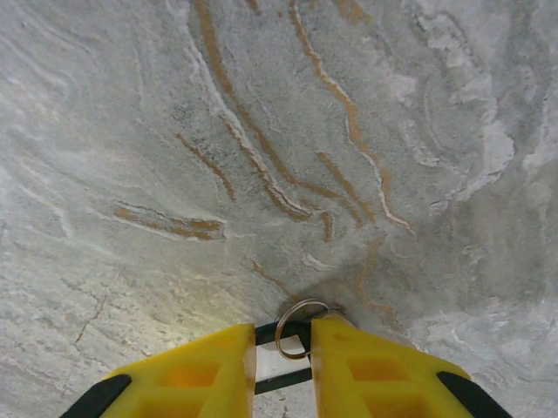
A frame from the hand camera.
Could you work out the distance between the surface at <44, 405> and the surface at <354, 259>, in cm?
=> 10.4 centimeters
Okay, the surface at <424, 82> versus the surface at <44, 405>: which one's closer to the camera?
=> the surface at <424, 82>
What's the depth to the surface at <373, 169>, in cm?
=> 7.4 centimeters
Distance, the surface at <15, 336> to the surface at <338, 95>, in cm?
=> 10.0 centimeters
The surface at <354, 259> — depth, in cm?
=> 8.6 centimeters
